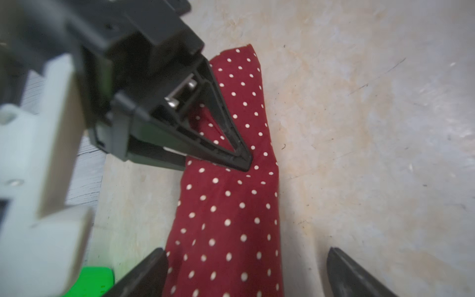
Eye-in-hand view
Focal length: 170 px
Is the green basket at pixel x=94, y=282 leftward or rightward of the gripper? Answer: left
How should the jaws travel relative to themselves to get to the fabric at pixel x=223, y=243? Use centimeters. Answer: left 0.9 / up 0.6 / back 0.3
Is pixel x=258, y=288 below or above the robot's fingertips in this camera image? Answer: below
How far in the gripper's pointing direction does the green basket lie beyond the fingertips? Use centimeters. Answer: 8.1
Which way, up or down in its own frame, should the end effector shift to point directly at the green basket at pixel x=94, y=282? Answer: down
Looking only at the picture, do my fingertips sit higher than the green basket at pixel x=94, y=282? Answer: yes
